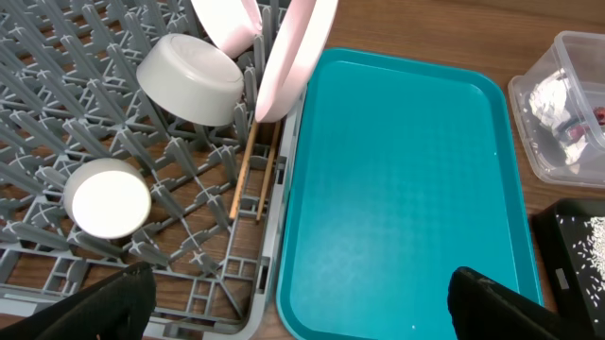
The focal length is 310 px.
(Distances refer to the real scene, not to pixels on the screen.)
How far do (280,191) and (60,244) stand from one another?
0.754 feet

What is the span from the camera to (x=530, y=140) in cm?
45.4

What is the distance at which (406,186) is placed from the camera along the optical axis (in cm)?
40.7

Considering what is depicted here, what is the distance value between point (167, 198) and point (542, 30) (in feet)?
2.33

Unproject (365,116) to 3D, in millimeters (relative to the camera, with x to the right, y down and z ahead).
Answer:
(90, -79, 448)

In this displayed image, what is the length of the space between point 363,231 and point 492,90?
319 millimetres

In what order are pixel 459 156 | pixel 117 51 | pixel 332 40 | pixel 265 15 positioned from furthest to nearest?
pixel 332 40 > pixel 459 156 > pixel 265 15 > pixel 117 51

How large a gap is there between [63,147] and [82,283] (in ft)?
0.53

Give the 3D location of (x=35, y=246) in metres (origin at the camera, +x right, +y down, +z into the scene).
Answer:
(-0.285, 0.081, 0.323)

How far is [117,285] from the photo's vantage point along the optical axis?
0.253ft

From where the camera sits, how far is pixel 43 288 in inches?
11.77

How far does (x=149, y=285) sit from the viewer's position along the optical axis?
0.304ft

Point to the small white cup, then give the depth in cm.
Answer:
(107,196), 24.8 cm

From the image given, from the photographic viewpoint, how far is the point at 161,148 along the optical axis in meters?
0.39

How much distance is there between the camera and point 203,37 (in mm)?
439

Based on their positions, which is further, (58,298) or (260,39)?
(260,39)

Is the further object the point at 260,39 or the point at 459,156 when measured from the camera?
the point at 459,156

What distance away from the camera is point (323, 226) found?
37.4 cm
